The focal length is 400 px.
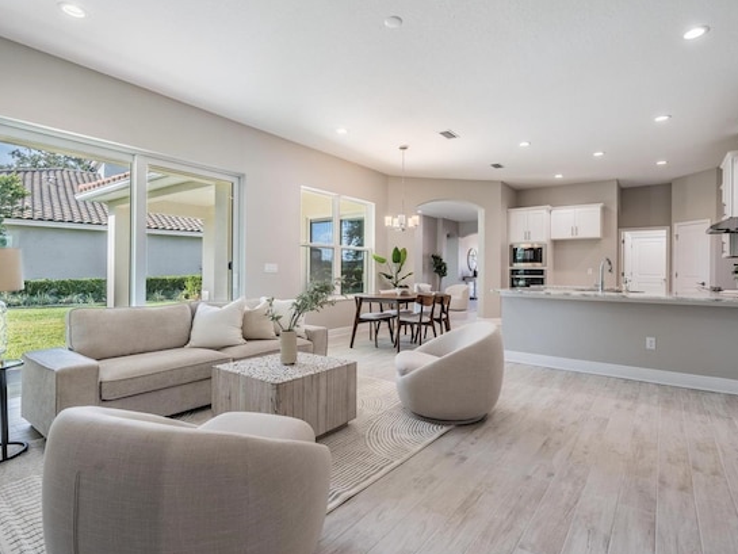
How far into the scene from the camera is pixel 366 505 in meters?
1.92

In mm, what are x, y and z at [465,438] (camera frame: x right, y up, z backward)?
(655, -1090, -2659)

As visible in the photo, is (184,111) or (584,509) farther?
(184,111)

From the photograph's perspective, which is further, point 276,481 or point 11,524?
point 11,524

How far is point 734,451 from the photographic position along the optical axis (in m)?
2.40

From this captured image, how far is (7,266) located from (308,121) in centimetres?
344

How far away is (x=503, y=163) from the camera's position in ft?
22.1

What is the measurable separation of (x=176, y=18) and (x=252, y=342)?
8.90 ft

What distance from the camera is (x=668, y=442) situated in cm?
255

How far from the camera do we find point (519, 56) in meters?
3.33

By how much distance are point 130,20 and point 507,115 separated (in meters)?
3.77

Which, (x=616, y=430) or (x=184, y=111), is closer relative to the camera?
(x=616, y=430)

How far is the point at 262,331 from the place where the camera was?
4000mm

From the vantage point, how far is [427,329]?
650cm

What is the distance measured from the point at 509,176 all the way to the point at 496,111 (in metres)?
3.44

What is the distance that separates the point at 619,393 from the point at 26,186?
18.8 ft

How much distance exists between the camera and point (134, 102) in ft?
13.9

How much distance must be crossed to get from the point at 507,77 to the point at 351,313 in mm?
4510

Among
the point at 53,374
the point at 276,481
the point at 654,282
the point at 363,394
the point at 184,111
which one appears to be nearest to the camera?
the point at 276,481

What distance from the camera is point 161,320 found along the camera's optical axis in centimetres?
363

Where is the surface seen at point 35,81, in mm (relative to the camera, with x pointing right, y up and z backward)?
(-2873, 1689, -3606)

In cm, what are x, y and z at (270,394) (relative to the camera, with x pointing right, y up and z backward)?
(-60, -72, -247)

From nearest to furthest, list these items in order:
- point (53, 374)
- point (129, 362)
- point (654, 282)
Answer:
point (53, 374)
point (129, 362)
point (654, 282)
